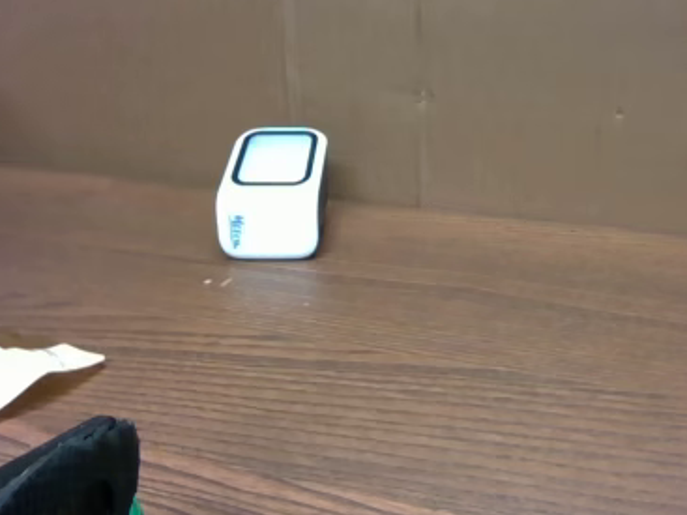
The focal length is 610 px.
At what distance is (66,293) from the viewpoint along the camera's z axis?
1.752 ft

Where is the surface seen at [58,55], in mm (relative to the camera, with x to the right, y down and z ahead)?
(-330, -239, 753)

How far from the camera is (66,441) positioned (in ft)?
0.29

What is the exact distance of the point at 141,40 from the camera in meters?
0.70

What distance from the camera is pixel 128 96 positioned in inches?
29.16

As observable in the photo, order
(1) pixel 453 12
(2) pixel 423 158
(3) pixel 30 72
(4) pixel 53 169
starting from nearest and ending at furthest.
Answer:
(1) pixel 453 12
(2) pixel 423 158
(3) pixel 30 72
(4) pixel 53 169

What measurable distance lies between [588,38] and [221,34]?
376mm

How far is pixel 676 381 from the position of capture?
1.242 feet

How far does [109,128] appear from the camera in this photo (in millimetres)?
773

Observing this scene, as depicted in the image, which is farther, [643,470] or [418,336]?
[418,336]

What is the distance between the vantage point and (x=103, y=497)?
3.71 inches

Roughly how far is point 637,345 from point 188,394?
0.31 metres

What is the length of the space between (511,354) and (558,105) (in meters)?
0.26

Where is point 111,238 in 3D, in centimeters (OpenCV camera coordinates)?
(-22.1, -1.9, 62.4)

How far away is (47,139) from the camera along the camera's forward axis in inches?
32.40

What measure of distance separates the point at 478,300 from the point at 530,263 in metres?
0.08

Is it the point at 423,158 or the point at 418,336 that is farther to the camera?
the point at 423,158

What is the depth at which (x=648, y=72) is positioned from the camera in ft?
1.65

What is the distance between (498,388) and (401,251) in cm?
20.4

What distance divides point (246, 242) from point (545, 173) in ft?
0.97

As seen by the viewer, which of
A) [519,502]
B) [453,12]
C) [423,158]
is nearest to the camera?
[519,502]

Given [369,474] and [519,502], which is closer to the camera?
[519,502]

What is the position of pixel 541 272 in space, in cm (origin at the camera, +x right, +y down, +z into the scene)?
(17.5, 1.3, 51.7)
